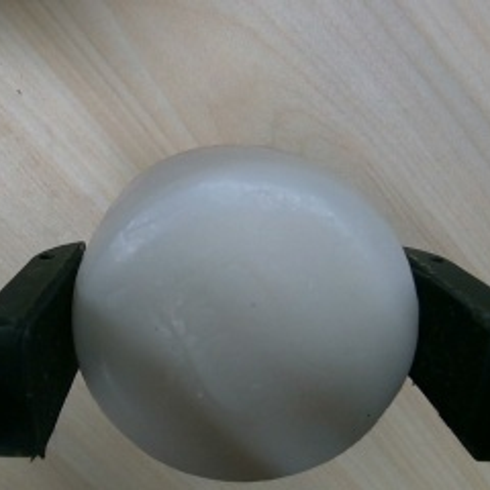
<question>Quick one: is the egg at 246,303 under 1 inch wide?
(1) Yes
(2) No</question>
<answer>2</answer>
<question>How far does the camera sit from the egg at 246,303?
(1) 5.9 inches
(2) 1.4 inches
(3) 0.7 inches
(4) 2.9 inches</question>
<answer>4</answer>
